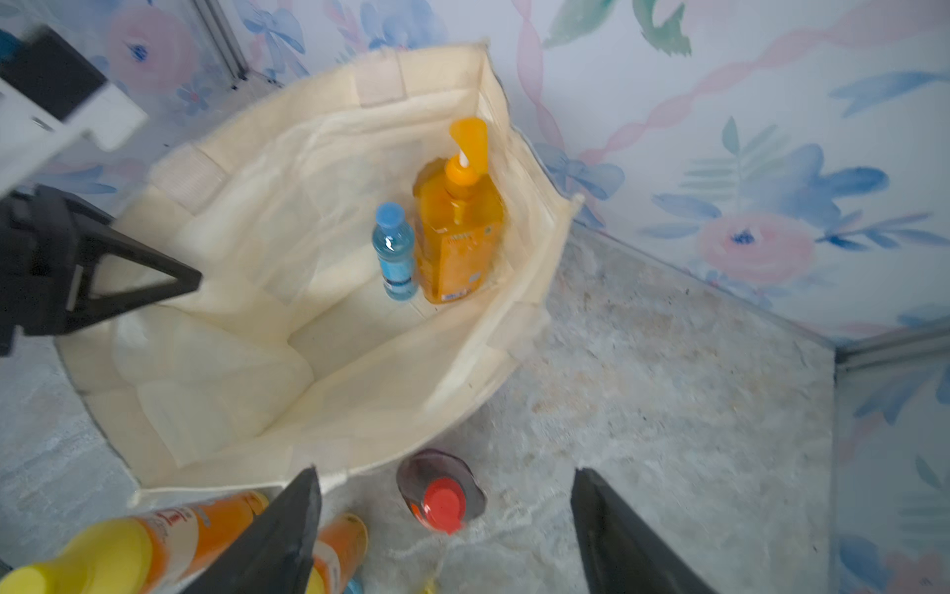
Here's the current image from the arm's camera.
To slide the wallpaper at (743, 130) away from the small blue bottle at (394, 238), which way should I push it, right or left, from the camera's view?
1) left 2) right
2)
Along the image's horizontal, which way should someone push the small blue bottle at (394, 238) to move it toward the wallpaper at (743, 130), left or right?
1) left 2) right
2)
